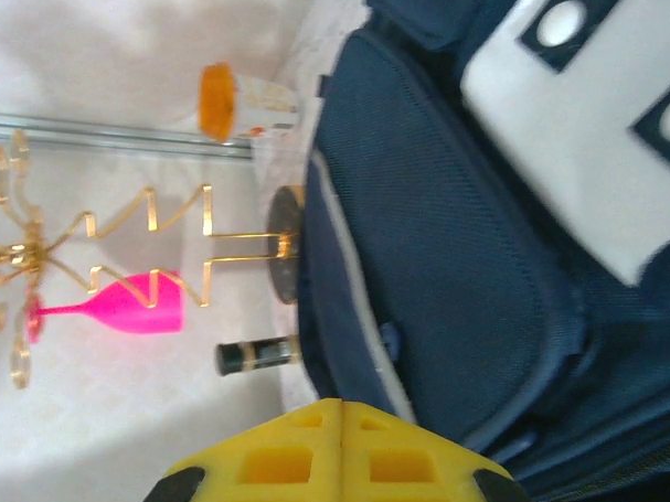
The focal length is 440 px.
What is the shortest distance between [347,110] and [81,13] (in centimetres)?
39.4

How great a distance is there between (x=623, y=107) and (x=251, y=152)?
2.396 feet

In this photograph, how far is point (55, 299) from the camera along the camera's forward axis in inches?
24.17

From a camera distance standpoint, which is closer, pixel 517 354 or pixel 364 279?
pixel 517 354

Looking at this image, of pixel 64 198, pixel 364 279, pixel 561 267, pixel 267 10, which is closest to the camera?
pixel 561 267

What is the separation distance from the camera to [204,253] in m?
0.731

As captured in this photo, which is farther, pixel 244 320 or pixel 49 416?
pixel 244 320

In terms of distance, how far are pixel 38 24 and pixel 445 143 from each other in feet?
1.709

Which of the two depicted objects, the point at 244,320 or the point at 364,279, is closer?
the point at 364,279

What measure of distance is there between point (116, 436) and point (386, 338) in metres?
0.534

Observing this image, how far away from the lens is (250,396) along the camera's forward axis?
2.267 ft

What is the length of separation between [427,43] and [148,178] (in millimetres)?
628

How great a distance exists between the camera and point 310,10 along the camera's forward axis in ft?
1.722

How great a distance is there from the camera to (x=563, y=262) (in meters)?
0.154

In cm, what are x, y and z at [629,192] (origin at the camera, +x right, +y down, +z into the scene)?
(9.2, -1.8, 13.4)

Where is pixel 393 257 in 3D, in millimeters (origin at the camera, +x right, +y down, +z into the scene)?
(31, 4, 233)

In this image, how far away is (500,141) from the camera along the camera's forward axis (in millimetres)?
180

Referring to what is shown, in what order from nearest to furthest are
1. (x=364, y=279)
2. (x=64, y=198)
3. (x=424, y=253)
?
(x=424, y=253)
(x=364, y=279)
(x=64, y=198)

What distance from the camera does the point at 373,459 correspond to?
6.9 centimetres

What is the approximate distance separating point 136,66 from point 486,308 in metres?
0.583

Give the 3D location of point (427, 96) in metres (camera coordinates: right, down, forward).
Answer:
(0.043, -0.072, 0.203)

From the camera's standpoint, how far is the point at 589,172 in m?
0.145

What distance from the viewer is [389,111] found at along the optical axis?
0.760 feet
